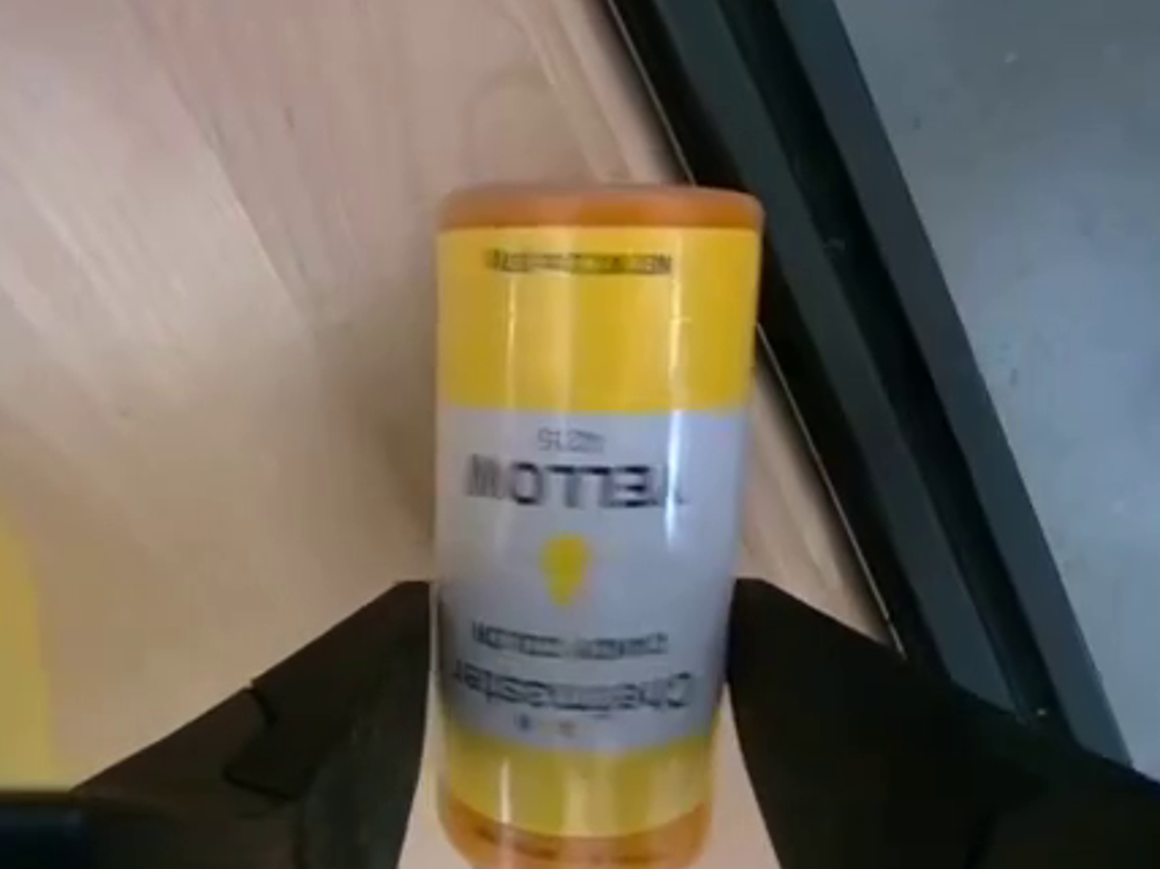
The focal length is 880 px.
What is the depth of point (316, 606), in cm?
12.9
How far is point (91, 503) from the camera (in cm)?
12.5
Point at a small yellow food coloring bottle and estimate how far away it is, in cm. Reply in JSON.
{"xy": [596, 520], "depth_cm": 8.8}
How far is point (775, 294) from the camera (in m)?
0.121
